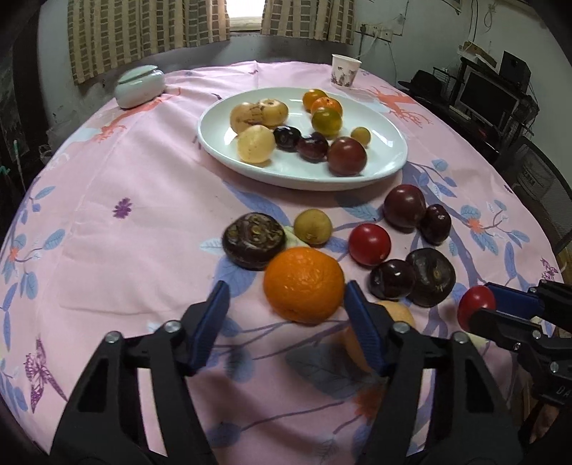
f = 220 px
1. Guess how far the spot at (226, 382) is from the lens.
roughly 9.9 cm
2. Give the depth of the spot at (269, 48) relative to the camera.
roughly 86.7 cm
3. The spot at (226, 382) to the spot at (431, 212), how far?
roughly 20.6 cm
